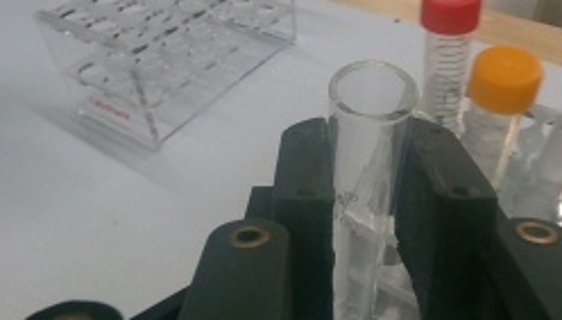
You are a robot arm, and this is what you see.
The spot at <379, 26> and the spot at <232, 232>: which is further from the camera?
A) the spot at <232, 232>
B) the spot at <379, 26>
=> B
The spot at <291, 80> and the spot at <393, 5>: distance?
A) 29 cm
B) 19 cm
=> B
Is the spot at <227, 78> in excess of 20 cm from the lens?
A) No
B) Yes
=> B
Find the depth of the spot at <291, 80>.
A) 37 cm
B) 18 cm
=> A
Depth reading at the spot at <166, 205>?
A) 29 cm
B) 93 cm
C) 52 cm
=> A
Work out whether the spot at <39, 223> or the spot at <393, 5> is the more distant one.
A) the spot at <393, 5>
B) the spot at <39, 223>
=> A
